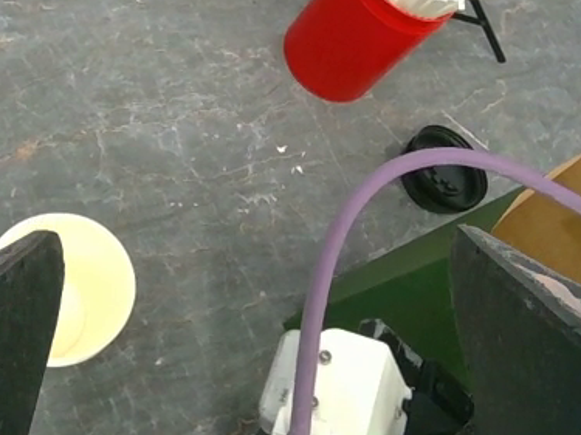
Say the depth of the spot at column 237, row 140. Use millimetres.

Approximately 618 millimetres

Please report the distance between the lens and the spot at column 323, row 359. Use millimetres.

Approximately 283 millimetres

How far is the spot at column 487, row 277 from where the picture was taken, in millimetres?

Approximately 126 millimetres

